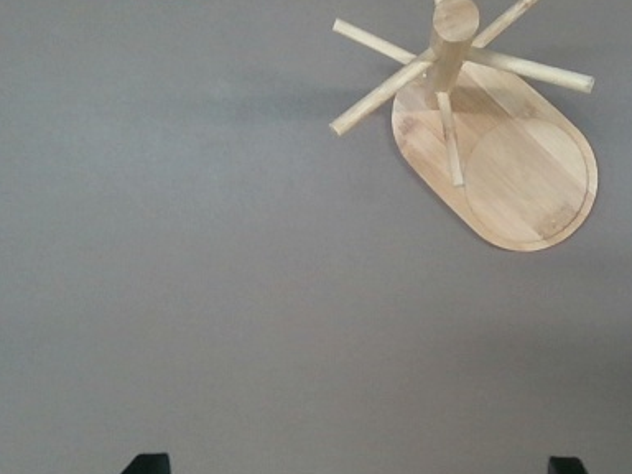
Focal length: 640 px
the spot at (506, 287)–the spot at (58, 58) distance (centimetres): 49
the spot at (58, 58) observed depth (centimetres): 66
the spot at (413, 366) depth (centimetres): 63
the spot at (547, 221) ↔ the spot at (413, 366) distance (centimetres): 20
range to the spot at (221, 120) (centimetres): 64
measured depth of the spot at (506, 287) (centimetres): 62
